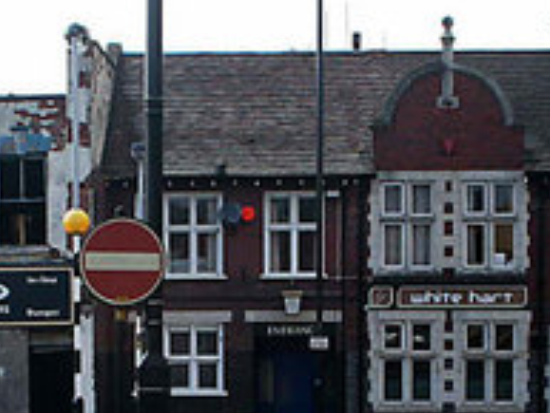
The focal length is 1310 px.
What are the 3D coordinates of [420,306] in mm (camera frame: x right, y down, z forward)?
(3067, 2127, 27930)

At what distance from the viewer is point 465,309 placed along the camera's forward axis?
2802 cm

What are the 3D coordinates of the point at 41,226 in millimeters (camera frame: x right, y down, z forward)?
(-5058, 429, 28125)

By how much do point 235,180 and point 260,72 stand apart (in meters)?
4.30

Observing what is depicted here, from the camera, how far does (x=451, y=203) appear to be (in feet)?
93.1

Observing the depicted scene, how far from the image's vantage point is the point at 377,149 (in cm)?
2830

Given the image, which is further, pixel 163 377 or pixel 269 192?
pixel 269 192

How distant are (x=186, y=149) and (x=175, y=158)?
1.42 ft

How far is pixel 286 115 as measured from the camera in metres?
29.9

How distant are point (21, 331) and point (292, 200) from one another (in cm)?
646

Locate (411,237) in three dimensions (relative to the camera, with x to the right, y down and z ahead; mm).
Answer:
(2920, 690, 28398)

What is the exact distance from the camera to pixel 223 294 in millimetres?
27815

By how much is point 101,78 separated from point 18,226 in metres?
3.75

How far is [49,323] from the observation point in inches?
1091

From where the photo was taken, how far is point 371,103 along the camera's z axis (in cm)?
3050

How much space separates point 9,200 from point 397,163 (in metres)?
8.39

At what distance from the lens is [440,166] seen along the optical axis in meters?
28.4

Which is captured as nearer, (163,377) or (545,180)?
(163,377)

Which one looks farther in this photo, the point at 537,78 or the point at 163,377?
the point at 537,78

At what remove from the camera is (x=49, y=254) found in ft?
91.4

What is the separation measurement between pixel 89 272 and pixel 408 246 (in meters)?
14.6
